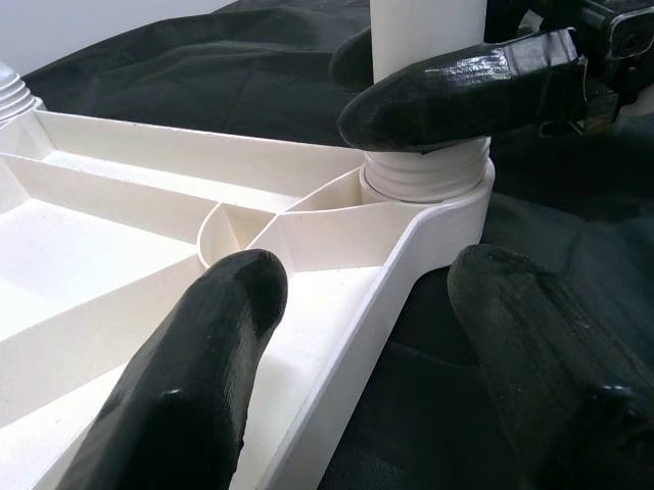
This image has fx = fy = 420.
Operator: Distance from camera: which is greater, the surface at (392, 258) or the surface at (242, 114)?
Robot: The surface at (242, 114) is further away.
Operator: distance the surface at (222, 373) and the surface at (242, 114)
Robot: About 264 millimetres.
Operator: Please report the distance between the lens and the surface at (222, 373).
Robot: Maybe 60 millimetres.
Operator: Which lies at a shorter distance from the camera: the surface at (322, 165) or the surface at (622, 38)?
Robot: The surface at (622, 38) is the nearer one.
